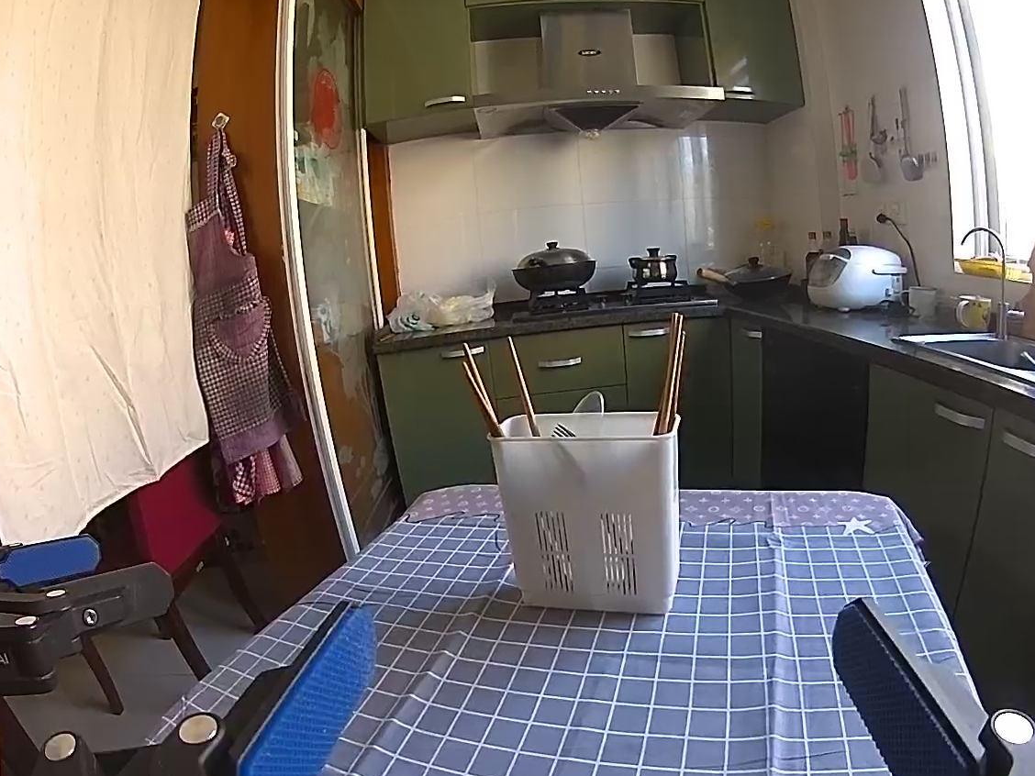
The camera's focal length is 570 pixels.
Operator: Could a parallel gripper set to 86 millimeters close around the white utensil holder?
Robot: no
